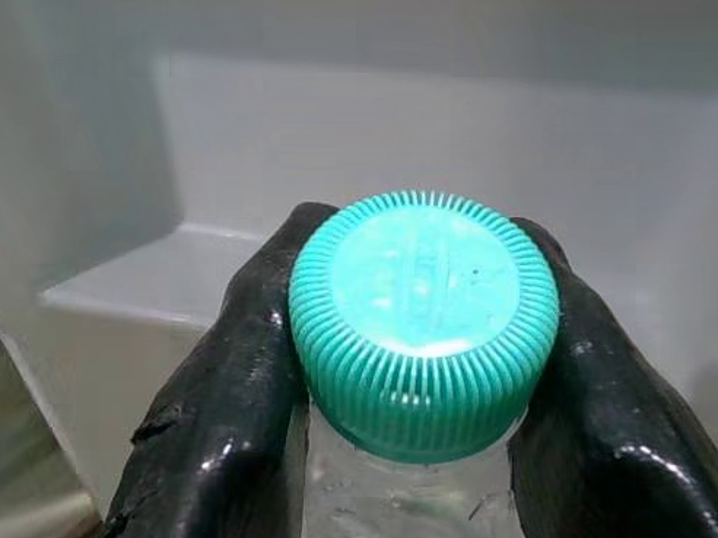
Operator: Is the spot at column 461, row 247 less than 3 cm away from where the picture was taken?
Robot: No.
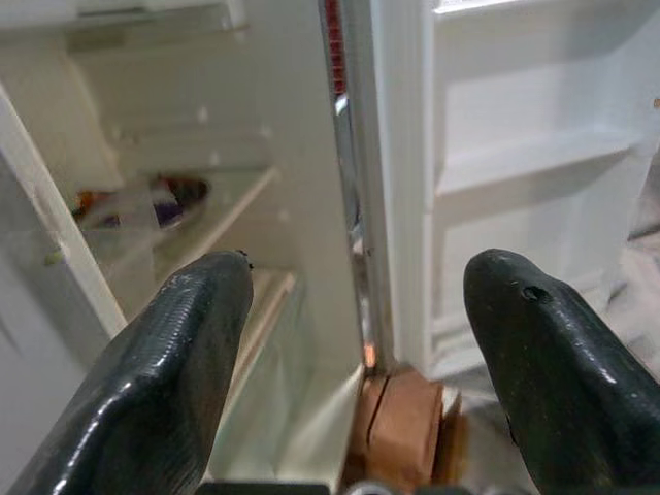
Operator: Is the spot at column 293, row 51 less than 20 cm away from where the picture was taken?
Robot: No.
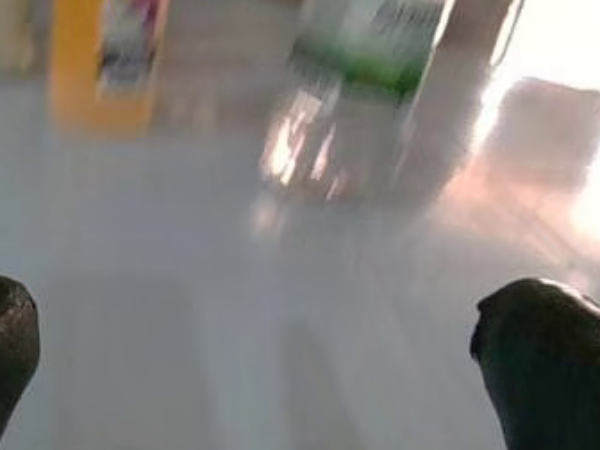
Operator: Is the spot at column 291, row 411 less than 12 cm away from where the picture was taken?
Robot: No.
